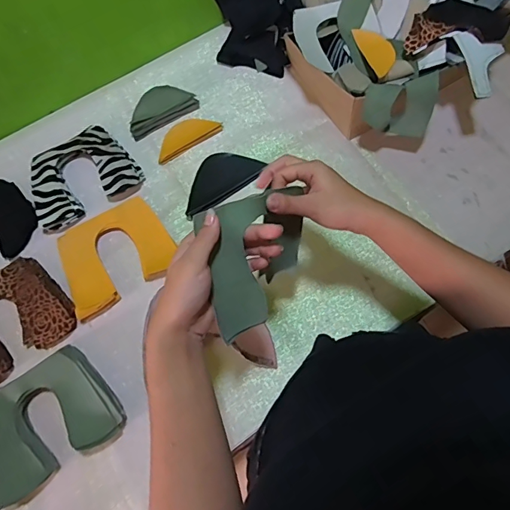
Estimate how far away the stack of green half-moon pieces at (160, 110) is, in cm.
69.3
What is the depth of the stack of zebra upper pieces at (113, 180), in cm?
64.7
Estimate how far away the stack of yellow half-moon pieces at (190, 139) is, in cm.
67.9
